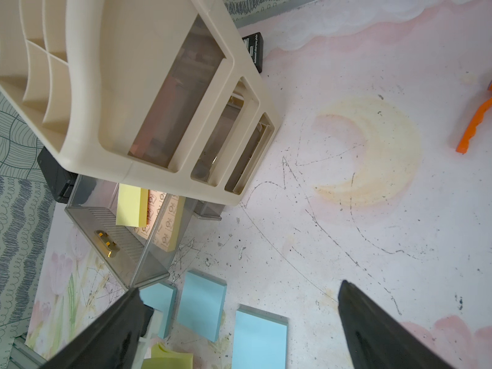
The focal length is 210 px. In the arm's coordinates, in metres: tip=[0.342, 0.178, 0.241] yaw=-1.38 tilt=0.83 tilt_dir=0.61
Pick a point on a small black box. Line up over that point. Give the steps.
Small black box: pixel (253, 41)
Going straight down, the gripper lands at: (305, 262)
Gap right in the image ~ -0.060 m
Gap up in the image ~ 0.357 m
Image right, in the arm's axes = (cos(yaw), sin(yaw)) = (cos(-1.38), sin(-1.38)) = (0.190, -0.982)
Image up, in the arm's axes = (-sin(yaw), cos(yaw)) = (0.982, 0.190)
Move = gap right * image right + gap up * image up = -0.060 * (0.190, -0.982) + 0.357 * (0.982, 0.190) = (0.339, 0.127) m
Target = tip + move = (0.342, 0.178) + (0.339, 0.127) = (0.681, 0.305) m
Length of the move = sqrt(0.339**2 + 0.127**2) = 0.362 m
Already lined up (within 0.02 m)? 0.362 >= 0.02, so no
